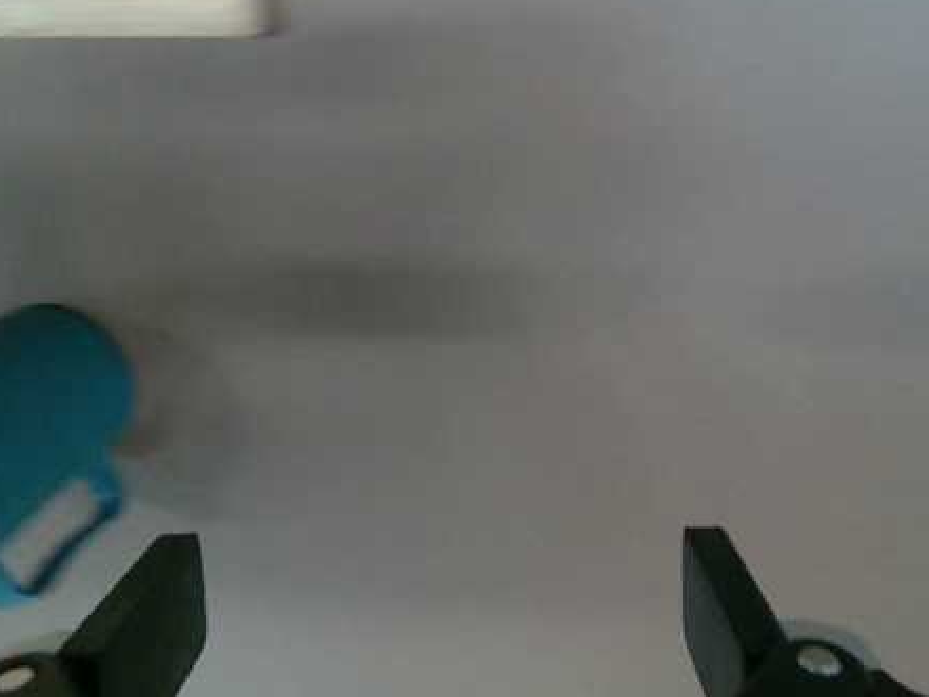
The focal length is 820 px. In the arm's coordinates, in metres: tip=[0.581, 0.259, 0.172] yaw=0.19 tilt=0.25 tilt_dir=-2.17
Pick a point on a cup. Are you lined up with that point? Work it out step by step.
Cup: pixel (3, 455)
Going straight down, the gripper lands at: (544, 272)
Gap right in the image ≈ -0.191 m
Gap up in the image ≈ -0.053 m
Image right, in the arm's axes = (cos(yaw), sin(yaw)) = (cos(0.19), sin(0.19)) = (0.982, 0.189)
Image up, in the arm's axes = (-sin(yaw), cos(yaw)) = (-0.189, 0.982)
Move = gap right × image right + gap up × image up = -0.191 × (0.982, 0.189) + (-0.053) × (-0.189, 0.982) = (-0.178, -0.088) m
Target = tip + move = (0.581, 0.259) + (-0.178, -0.088) = (0.403, 0.171) m
Length of the move = √((-0.178)² + (-0.088)²) = 0.199 m
Lined up (within 0.02 m)? 0.199 ≥ 0.02, so no
